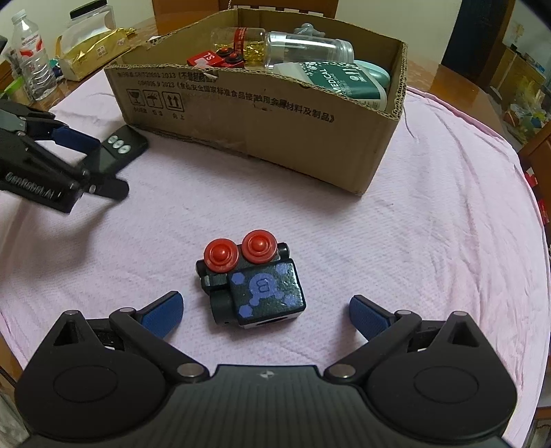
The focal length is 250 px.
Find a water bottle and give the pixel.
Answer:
[31,62]

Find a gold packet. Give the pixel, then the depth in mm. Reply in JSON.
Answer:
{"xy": [93, 48], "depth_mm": 291}

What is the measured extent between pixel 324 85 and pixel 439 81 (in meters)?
0.359

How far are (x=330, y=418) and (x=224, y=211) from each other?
0.154m

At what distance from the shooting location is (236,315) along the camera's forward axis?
4.88 inches

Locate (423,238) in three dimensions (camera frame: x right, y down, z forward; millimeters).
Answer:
(120, 2, 170)

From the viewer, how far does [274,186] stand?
7.45 inches

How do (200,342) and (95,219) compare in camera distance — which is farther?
(95,219)

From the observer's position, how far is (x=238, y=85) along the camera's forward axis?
0.142m

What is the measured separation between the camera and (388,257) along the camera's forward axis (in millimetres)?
163

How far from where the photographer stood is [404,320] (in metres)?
0.080

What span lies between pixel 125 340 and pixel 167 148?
18.4 centimetres

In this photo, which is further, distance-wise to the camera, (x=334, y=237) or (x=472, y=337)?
(x=334, y=237)

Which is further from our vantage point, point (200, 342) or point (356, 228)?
point (356, 228)

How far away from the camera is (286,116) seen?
0.149 metres

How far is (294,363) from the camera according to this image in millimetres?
133

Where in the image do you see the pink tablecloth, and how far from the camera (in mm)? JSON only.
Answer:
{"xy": [430, 241], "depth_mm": 168}

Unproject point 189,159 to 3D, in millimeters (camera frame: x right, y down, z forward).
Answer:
(-65, -65, 202)

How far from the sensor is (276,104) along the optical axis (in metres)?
0.144

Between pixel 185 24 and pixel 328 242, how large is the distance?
0.598m
